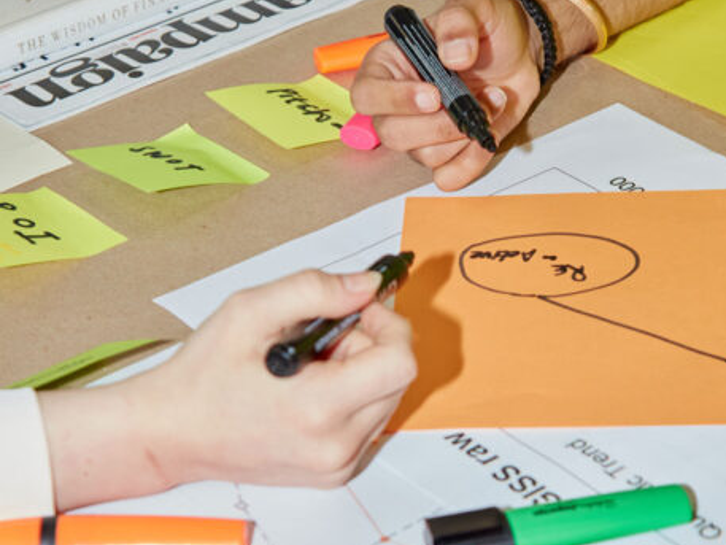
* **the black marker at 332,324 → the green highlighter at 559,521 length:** 4.8 inches
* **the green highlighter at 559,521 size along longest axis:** 4.1 inches
